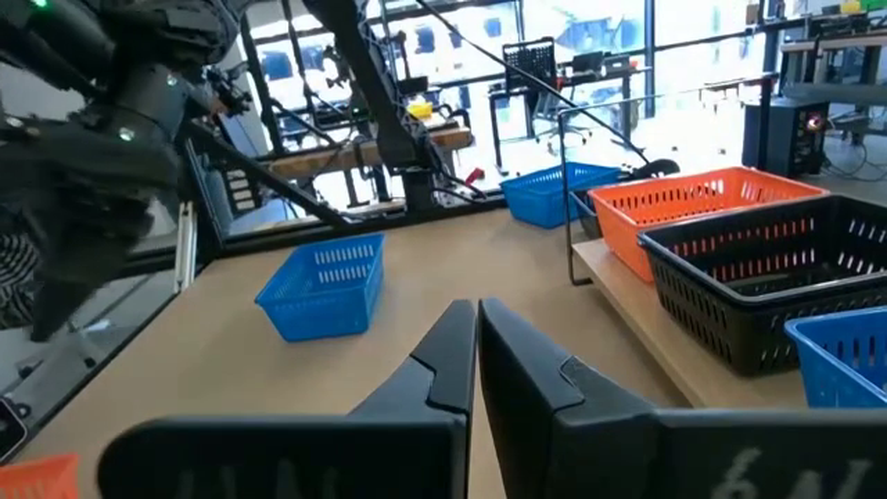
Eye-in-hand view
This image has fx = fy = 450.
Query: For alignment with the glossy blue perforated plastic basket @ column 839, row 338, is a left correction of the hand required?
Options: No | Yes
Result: No
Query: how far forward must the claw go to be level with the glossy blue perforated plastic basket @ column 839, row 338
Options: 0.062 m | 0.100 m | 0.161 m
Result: 0.100 m
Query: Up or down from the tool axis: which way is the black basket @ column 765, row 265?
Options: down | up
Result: down
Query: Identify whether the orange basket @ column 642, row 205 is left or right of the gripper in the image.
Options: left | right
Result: right
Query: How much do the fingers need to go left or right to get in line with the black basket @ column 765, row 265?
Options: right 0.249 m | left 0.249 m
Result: right 0.249 m
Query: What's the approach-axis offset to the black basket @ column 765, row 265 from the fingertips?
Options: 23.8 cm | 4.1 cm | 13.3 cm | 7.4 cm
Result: 23.8 cm
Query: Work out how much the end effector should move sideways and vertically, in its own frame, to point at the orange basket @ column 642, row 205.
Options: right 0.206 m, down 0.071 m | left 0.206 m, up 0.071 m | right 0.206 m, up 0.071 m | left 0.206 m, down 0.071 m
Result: right 0.206 m, down 0.071 m
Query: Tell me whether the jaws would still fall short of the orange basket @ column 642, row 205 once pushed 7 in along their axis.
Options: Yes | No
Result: Yes
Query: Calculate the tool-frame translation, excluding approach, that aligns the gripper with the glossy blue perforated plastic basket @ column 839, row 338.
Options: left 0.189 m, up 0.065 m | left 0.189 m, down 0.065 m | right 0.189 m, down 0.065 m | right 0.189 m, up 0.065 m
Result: right 0.189 m, down 0.065 m
